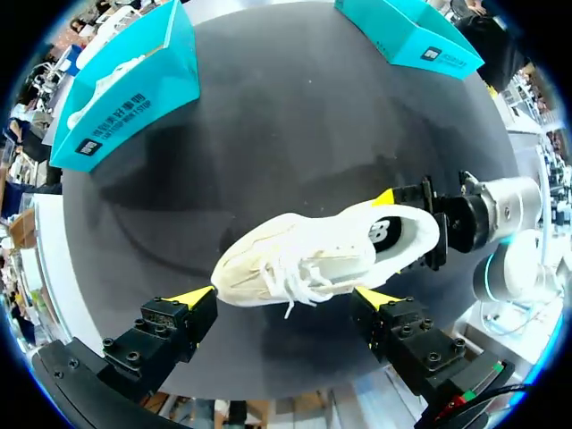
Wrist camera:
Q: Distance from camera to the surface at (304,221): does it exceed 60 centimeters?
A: No
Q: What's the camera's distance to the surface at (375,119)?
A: Maybe 27.2 centimeters.
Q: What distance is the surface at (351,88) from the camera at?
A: Roughly 27.1 centimeters from the viewpoint.
